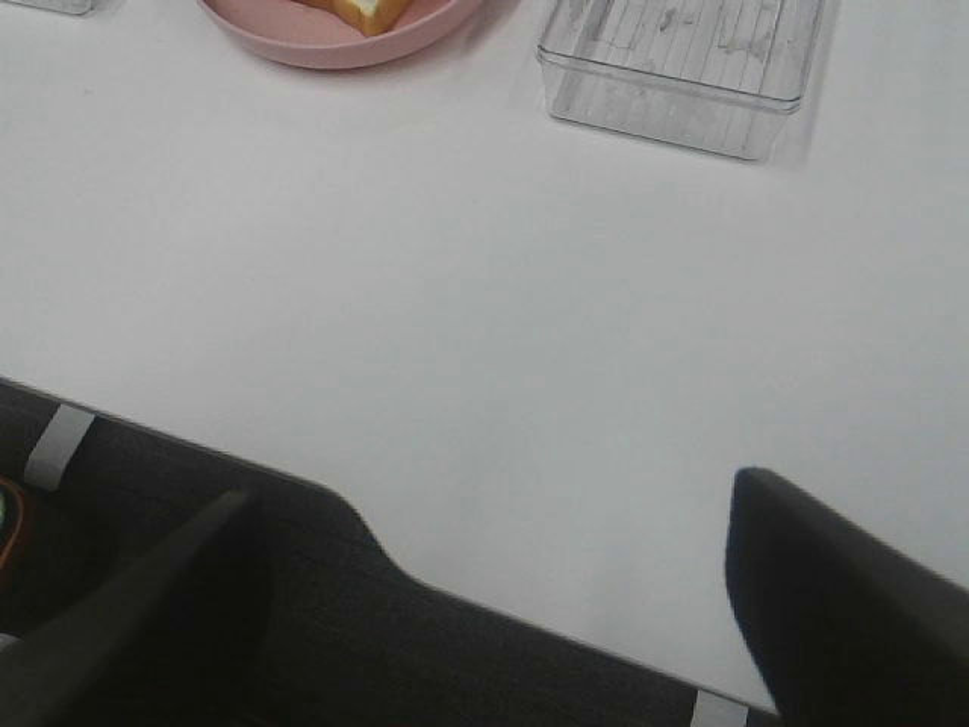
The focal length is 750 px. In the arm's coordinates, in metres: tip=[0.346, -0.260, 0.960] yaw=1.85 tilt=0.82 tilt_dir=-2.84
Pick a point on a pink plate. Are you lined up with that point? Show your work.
Pink plate: pixel (283, 31)
Spot straight below the gripper: (486, 640)
Gap right in the image ≈ -0.118 m
Gap up in the image ≈ 0.342 m
Image right, in the arm's axes = (cos(yaw), sin(yaw)) = (cos(1.85), sin(1.85)) = (-0.276, 0.961)
Image up, in the arm's axes = (-sin(yaw), cos(yaw)) = (-0.961, -0.276)
Move = gap right × image right + gap up × image up = -0.118 × (-0.276, 0.961) + 0.342 × (-0.961, -0.276) = (-0.296, -0.208) m
Target = tip + move = (0.346, -0.260) + (-0.296, -0.208) = (0.050, -0.468) m
Distance to move = √((-0.296)² + (-0.208)²) = 0.362 m
Lined up (within 0.02 m)? 0.362 ≥ 0.02, so no
